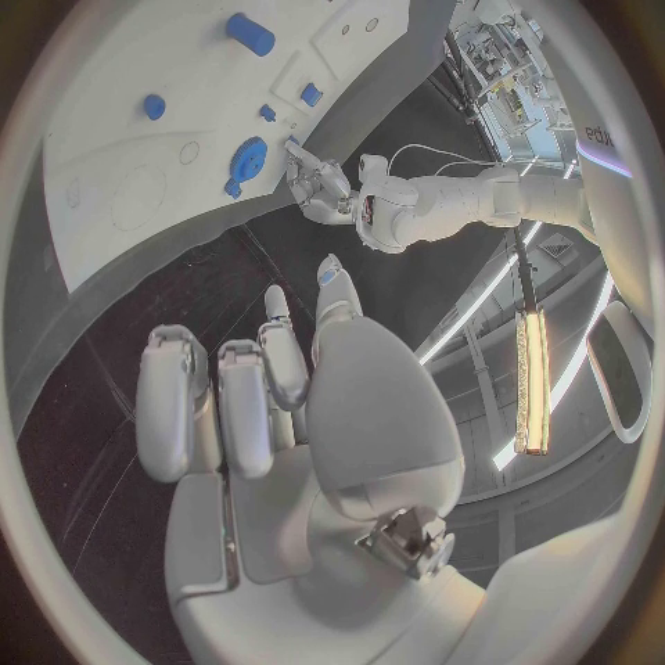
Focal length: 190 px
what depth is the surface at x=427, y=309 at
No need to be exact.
1.22 metres

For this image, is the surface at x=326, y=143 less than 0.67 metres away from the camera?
yep

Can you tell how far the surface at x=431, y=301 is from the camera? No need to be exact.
1.20 metres

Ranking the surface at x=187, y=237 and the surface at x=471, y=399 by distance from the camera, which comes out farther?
the surface at x=471, y=399

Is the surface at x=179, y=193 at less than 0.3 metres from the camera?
yep

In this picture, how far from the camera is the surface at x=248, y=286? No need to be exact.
0.84 metres

